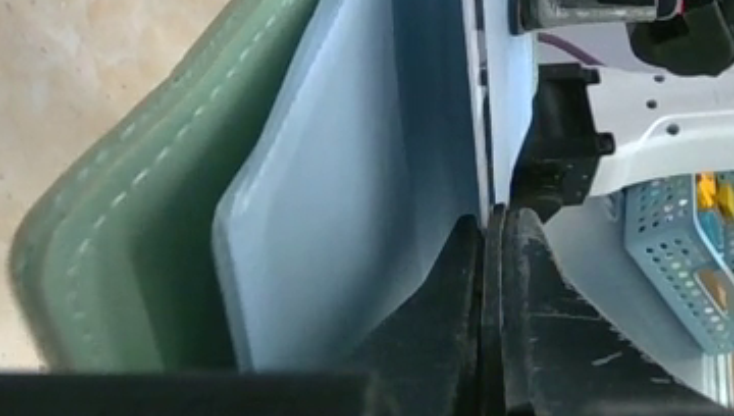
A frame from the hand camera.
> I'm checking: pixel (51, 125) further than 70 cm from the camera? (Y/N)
N
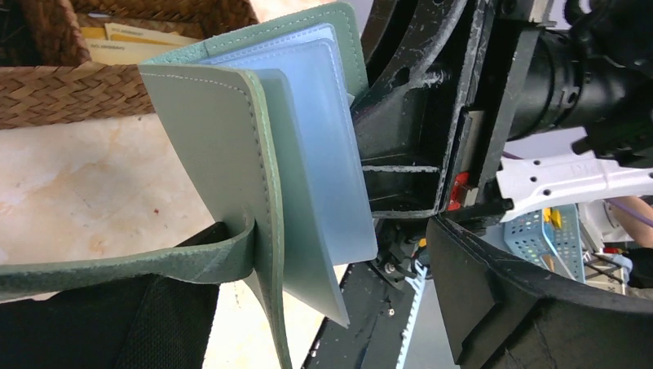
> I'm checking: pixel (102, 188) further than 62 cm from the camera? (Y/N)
N
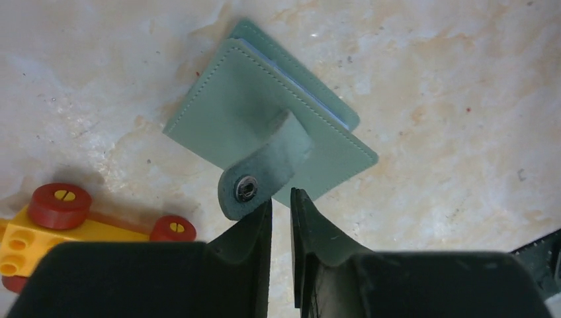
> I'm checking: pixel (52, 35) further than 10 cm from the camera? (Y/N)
Y
